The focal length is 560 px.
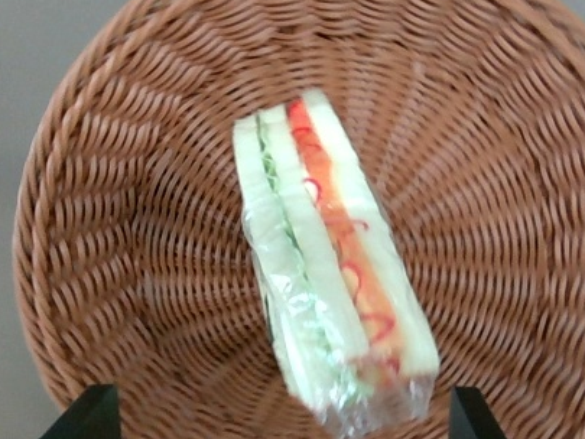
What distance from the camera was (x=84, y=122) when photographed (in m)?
0.251

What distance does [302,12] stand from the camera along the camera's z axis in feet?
0.855

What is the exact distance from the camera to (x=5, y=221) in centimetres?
31.5

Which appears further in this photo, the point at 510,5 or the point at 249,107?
the point at 249,107

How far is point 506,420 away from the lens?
0.916 feet

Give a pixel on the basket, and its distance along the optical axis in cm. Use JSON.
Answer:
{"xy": [109, 179], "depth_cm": 27.7}

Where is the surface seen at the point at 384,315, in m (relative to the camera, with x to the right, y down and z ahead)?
(0.031, 0.032, 0.186)

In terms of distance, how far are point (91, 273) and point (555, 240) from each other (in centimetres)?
23.4

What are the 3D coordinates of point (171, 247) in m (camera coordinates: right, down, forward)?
(-0.062, 0.015, 0.295)

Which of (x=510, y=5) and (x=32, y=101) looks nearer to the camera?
(x=510, y=5)

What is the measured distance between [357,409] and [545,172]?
165mm

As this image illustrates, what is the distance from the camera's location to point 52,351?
26.0 cm

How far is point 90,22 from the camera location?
0.294 metres

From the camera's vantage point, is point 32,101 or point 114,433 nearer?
point 114,433

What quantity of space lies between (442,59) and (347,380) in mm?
169

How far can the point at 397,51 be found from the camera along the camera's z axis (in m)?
0.273

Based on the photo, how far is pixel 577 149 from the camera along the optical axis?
0.253 metres

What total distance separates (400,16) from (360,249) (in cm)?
12.0
